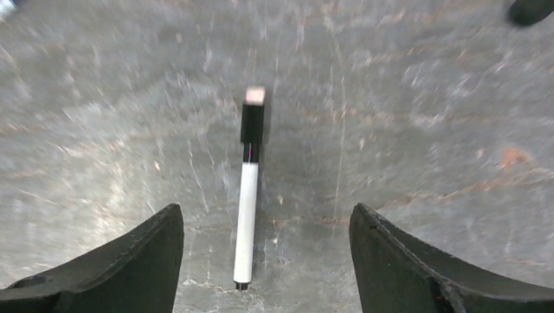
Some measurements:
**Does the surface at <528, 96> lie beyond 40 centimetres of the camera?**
No

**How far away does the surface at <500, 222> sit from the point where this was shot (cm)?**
22.8 centimetres

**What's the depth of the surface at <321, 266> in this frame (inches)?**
8.6 inches

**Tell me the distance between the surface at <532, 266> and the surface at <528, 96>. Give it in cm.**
10.3 centimetres

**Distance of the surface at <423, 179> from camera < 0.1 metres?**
No

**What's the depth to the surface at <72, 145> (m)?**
0.211 metres

